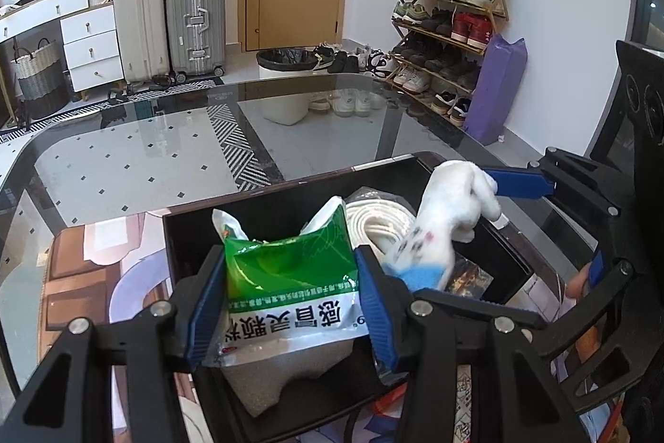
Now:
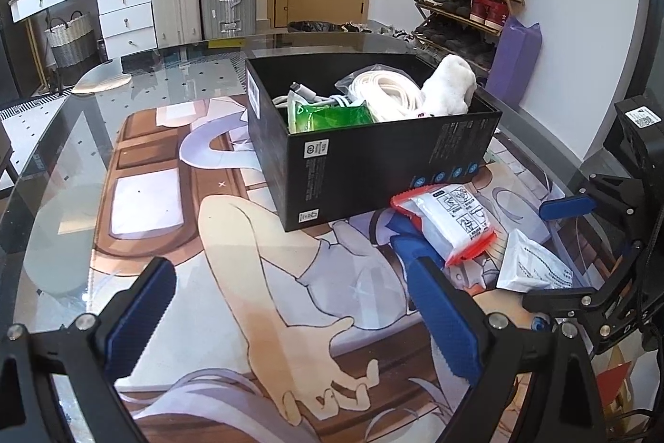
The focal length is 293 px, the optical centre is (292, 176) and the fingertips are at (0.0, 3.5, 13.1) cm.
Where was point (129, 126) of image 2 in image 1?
[55, 256]
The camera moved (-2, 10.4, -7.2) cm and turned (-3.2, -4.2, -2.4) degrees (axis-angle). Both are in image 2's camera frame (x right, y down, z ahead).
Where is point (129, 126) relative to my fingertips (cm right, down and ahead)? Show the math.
Same point in image 1: (55, 256)
Lens distortion: too large to triangulate
Depth by eye ≈ 27.6 cm
Right of the camera ≈ -17.4 cm
Down from the camera ≈ -5.3 cm
From the fingertips = (right, down, depth) - fingertips = (-17.4, -5.3, 27.6) - (0.0, 3.5, 13.1) = (-17.4, -8.8, 14.5) cm
Between the fingers? no
